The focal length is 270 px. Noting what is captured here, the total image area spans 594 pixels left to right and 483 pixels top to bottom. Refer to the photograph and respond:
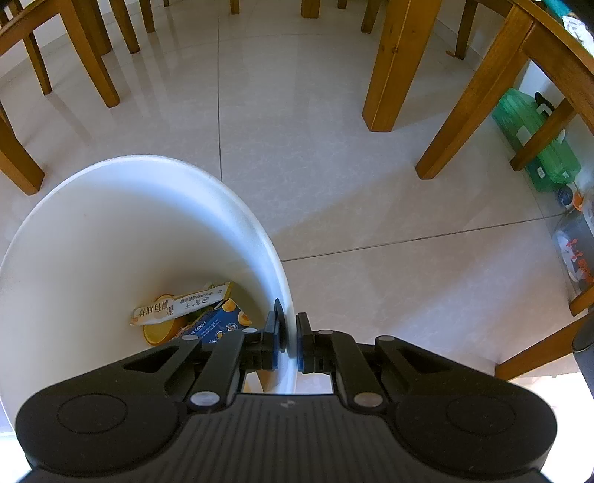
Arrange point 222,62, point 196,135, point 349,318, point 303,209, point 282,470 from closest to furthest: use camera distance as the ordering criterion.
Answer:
point 282,470, point 349,318, point 303,209, point 196,135, point 222,62

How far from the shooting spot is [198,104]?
57.4 centimetres

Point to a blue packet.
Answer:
(219, 325)

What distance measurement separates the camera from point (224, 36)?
720 mm

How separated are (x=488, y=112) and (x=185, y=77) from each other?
736mm

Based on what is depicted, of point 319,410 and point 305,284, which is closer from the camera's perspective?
point 319,410

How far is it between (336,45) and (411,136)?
0.454 metres

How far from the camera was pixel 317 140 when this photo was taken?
533mm

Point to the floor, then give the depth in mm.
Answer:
(334,167), 508 mm

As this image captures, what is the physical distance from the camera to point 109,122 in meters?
0.563

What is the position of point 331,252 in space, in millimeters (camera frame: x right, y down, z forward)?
(70, 3, 445)

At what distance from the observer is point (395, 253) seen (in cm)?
44.8

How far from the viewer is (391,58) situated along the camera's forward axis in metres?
0.379

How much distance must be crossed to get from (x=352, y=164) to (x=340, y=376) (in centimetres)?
50.5

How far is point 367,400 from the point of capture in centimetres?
5.4

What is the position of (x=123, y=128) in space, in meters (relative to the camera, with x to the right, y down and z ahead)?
(-0.418, -0.310, 0.551)

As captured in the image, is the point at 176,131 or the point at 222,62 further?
the point at 222,62

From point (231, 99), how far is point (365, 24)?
66.8 cm

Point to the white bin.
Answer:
(111, 230)

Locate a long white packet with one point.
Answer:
(182, 307)

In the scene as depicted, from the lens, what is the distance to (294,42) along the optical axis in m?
0.699
